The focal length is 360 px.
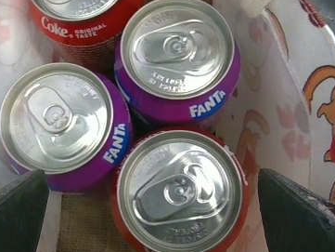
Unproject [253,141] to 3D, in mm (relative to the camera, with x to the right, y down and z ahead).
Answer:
(52, 10, 219)

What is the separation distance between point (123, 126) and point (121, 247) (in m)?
0.121

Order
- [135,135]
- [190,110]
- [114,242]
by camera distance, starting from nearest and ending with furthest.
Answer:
[190,110] < [135,135] < [114,242]

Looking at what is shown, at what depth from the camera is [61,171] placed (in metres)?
0.160

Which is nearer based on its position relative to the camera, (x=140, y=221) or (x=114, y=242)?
(x=140, y=221)

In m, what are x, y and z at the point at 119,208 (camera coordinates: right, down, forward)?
(-0.021, 0.036, 0.156)

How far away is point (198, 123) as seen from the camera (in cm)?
18.4

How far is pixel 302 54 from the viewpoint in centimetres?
16.0

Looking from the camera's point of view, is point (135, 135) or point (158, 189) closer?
point (158, 189)

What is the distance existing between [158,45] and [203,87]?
1.16 inches

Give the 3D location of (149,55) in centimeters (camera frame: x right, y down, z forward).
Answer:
(-0.8, -3.3, 17.2)

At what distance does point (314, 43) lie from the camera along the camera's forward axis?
15.3 centimetres

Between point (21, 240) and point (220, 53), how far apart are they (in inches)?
4.63

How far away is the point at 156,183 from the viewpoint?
157mm

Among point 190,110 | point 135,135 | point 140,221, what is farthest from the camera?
point 135,135

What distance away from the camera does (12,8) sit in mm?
193

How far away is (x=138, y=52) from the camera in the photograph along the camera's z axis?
0.572 ft

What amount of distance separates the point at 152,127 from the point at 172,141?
0.105 feet

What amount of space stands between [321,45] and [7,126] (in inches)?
5.64

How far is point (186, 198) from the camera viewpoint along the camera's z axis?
0.155 meters

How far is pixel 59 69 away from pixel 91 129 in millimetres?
35

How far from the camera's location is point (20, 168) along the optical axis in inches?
6.49

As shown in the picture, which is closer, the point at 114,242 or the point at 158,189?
the point at 158,189
